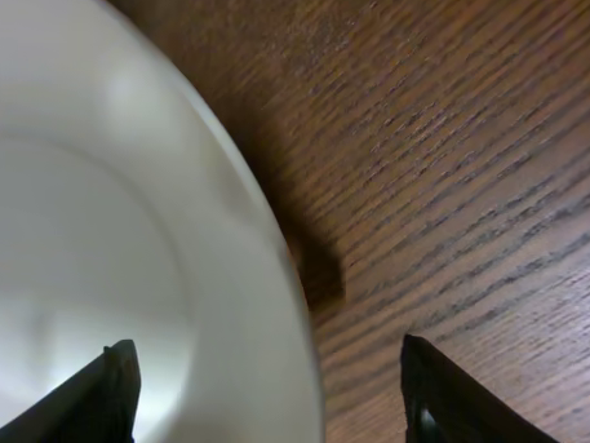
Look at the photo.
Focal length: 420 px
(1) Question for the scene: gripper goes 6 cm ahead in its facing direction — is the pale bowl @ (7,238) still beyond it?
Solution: nope
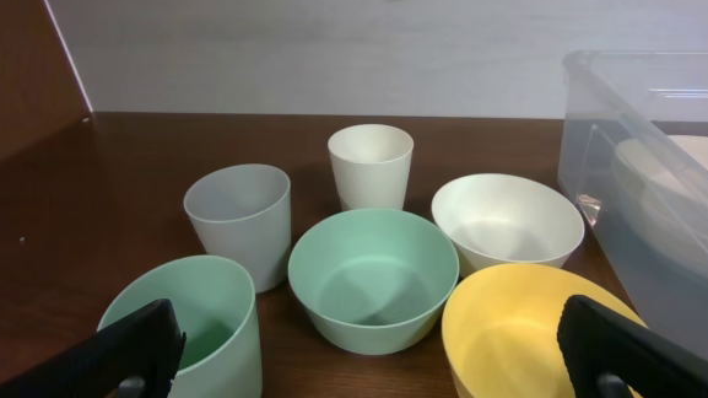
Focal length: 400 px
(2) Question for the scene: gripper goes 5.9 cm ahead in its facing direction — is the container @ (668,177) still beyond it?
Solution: yep
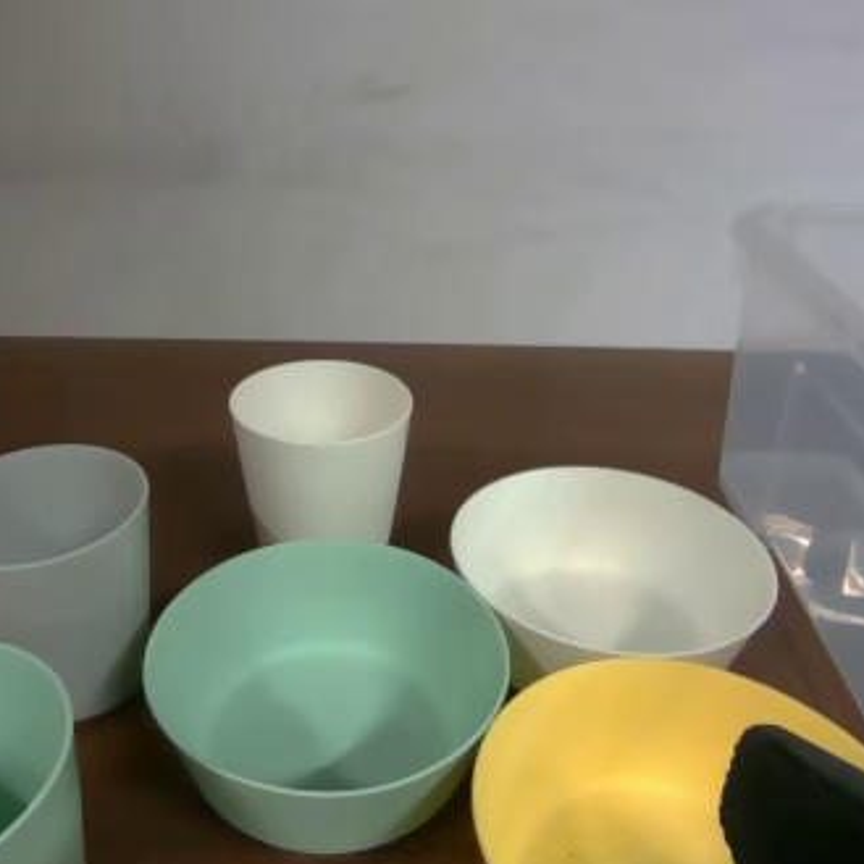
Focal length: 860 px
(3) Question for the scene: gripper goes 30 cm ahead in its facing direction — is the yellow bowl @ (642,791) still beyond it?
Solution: nope
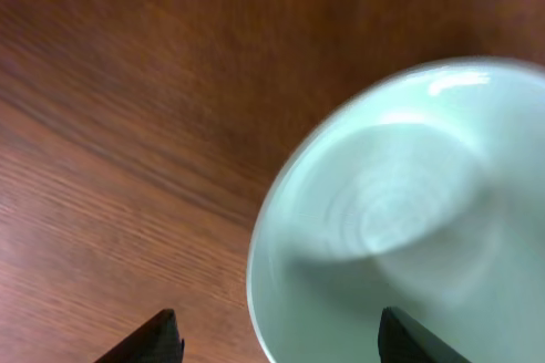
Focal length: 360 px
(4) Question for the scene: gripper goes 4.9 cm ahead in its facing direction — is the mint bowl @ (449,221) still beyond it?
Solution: yep
